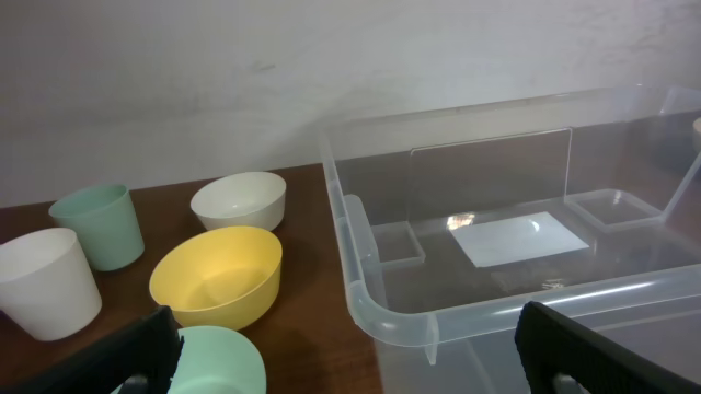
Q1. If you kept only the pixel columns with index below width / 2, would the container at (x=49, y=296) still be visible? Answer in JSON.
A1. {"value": "yes"}

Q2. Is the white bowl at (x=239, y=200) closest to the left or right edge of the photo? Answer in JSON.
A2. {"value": "left"}

